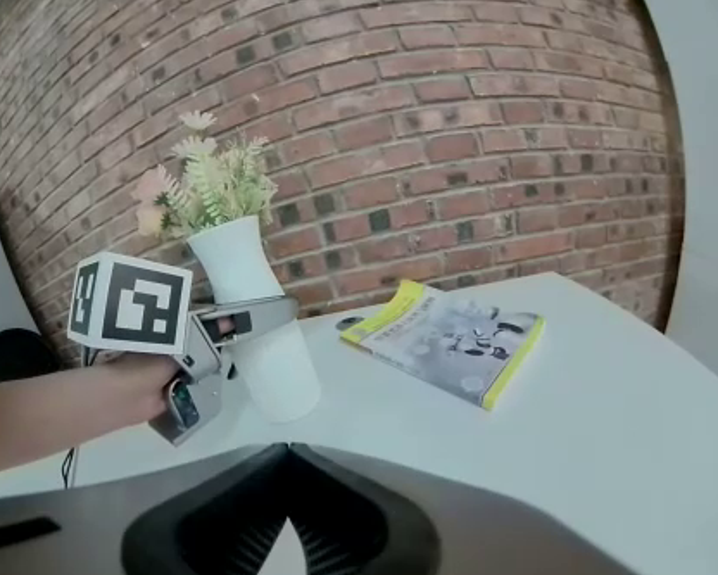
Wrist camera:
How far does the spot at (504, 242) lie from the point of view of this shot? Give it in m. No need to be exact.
0.57 m.

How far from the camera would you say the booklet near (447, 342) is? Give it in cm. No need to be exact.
36 cm.

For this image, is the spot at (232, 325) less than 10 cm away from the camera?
No.

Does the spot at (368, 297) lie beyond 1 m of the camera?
No.

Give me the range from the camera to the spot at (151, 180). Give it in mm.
193 mm.

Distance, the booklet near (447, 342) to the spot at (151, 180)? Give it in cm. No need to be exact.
40 cm.

